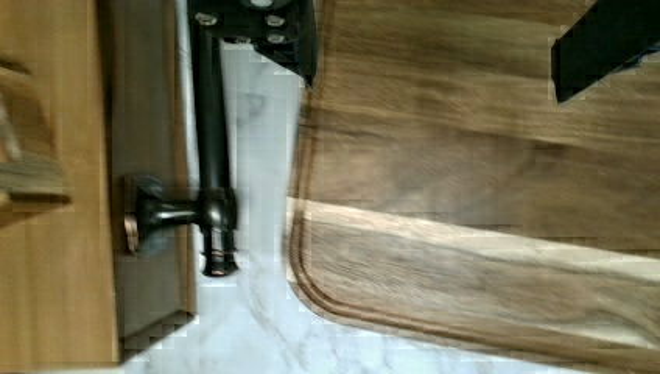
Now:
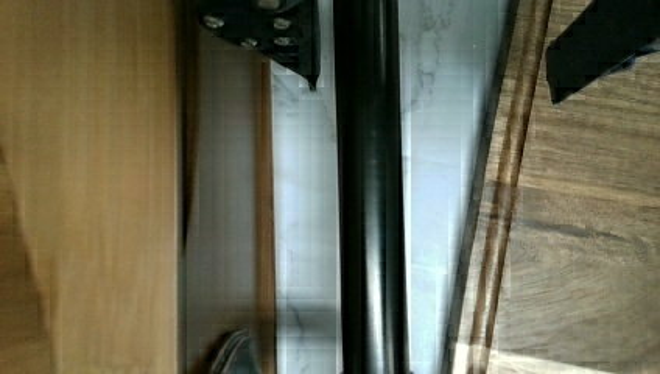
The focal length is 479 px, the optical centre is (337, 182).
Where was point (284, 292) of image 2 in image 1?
[193, 179]
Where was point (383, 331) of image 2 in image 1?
[214, 166]
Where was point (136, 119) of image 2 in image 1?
[85, 62]
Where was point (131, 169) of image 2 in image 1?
[84, 82]
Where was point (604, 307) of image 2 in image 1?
[368, 174]
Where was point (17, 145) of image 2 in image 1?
[39, 75]
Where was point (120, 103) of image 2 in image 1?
[79, 56]
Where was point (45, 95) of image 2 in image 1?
[49, 54]
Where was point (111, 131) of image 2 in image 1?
[75, 67]
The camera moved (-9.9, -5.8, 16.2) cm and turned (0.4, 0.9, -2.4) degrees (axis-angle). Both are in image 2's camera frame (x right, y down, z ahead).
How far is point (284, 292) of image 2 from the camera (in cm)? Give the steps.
In image 1: (193, 179)
Lens distortion: small
Corrected for the turn = (193, 179) rotated by (-0.4, -0.9, 2.4) degrees = (185, 176)
Shift in y = 176 - 292 = -116 px
Pixels from centre = 176 - 182 = -6 px
Depth = (focal length * move down - pixels from centre * move ahead) / shift = (479 * (-5.8) - (-6) * 16.2) / (-116) = (-2778.2 - (-97.2)) / (-116) = -2681 / (-116) = 23.1 cm
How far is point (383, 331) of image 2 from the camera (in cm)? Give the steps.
In image 1: (214, 166)
Lens distortion: small
Corrected for the turn = (214, 166) rotated by (-0.4, -0.9, 2.4) degrees = (207, 164)
Shift in x = 207 - 383 = -176 px
Pixels from centre = 207 - 337 = -130 px
Depth = (focal length * move right - pixels from centre * move ahead) / shift = (479 * (-9.9) - (-130) * 16.2) / (-176) = (-4742.1 - (-2106)) / (-176) = -2636.1 / (-176) = 15.0 cm
